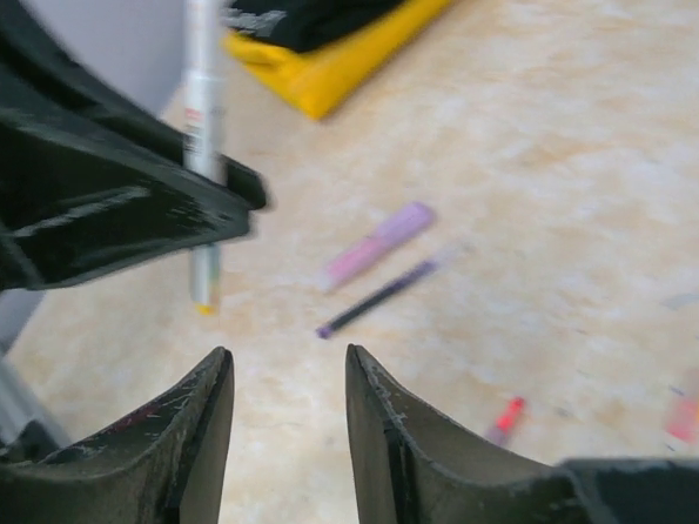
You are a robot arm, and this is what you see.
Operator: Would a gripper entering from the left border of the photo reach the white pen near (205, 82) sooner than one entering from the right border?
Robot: Yes
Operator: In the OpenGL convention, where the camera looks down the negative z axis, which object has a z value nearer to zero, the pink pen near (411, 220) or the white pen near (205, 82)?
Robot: The white pen
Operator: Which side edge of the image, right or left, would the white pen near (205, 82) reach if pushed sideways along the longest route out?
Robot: Right
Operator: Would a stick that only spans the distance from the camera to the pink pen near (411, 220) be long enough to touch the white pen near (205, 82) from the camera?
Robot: Yes
